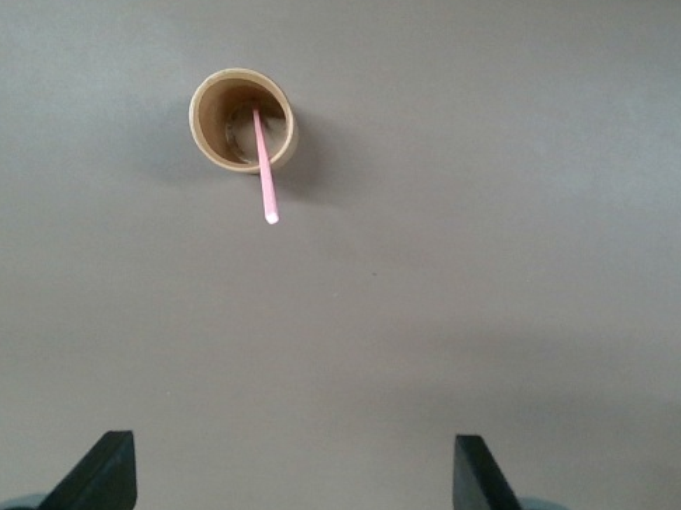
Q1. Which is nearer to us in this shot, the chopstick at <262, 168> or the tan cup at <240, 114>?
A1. chopstick

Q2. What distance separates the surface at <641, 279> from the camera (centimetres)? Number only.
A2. 58.0

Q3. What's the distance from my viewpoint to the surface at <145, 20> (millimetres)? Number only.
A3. 526

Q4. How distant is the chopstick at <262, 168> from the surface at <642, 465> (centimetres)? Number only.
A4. 54.0

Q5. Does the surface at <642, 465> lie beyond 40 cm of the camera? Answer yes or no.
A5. Yes

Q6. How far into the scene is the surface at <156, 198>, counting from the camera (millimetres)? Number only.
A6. 551

